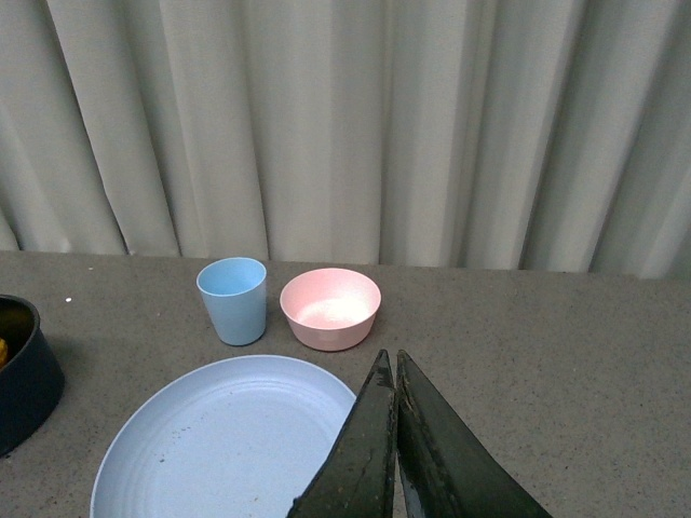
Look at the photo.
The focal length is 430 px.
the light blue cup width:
6.6 centimeters.
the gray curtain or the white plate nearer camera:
The white plate.
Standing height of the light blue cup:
8.5 centimeters.
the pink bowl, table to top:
4.6 centimeters.
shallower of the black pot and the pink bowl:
The black pot.
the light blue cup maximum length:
10.1 centimeters.
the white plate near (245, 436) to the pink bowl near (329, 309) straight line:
20.6 centimeters.
